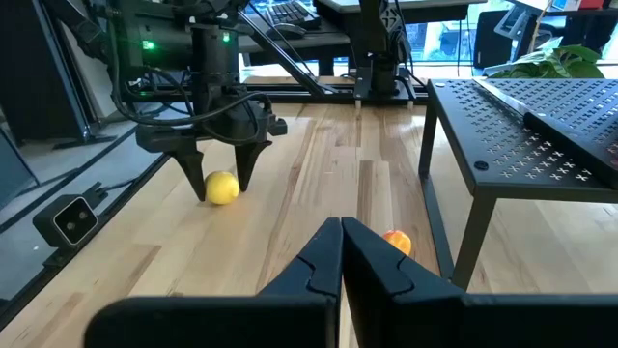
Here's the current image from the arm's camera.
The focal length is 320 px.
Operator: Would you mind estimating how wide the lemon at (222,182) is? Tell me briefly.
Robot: 42 mm or so.
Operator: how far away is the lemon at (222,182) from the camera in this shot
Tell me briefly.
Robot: It's roughly 401 mm from the lens.
